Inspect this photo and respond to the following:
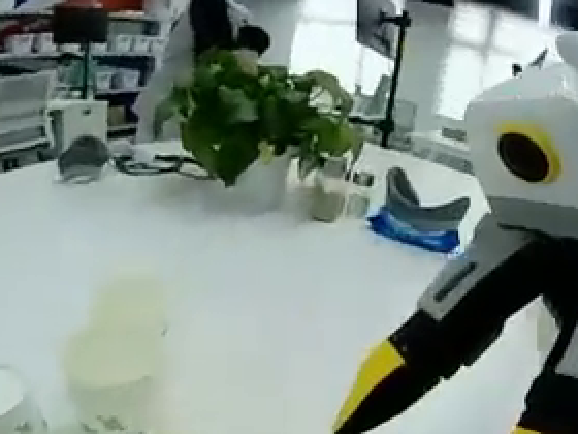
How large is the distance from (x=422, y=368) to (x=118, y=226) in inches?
24.42

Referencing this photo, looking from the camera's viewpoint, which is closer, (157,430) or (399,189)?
(157,430)

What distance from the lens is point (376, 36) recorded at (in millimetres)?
2166

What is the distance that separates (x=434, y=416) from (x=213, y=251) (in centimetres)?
40.0

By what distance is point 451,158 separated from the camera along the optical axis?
3.675m

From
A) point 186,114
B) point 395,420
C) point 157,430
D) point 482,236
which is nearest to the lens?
point 482,236

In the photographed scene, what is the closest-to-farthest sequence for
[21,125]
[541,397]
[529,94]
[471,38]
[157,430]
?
[541,397] < [529,94] < [157,430] < [21,125] < [471,38]

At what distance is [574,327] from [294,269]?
50.1 cm

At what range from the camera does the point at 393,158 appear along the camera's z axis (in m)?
1.846

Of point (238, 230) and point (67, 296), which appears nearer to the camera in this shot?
point (67, 296)

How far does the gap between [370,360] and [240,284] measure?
37.8cm

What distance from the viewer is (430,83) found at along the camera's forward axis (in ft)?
18.155

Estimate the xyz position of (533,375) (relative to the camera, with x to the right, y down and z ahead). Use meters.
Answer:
(0.306, 0.176, 0.451)

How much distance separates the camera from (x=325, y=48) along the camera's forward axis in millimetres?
6121

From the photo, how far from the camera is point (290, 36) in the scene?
247.83 inches

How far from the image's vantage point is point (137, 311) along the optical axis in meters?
0.322

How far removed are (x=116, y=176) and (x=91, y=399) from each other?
2.715ft

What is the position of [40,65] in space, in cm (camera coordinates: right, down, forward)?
(-304.2, -210.3, 467.5)

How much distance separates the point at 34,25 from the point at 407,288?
5783mm

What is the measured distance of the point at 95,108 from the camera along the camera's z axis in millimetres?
3170

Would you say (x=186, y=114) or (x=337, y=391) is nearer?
(x=337, y=391)

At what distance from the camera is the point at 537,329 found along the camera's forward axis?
570 millimetres

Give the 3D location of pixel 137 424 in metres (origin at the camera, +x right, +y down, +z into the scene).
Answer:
(-0.104, 0.137, 0.259)
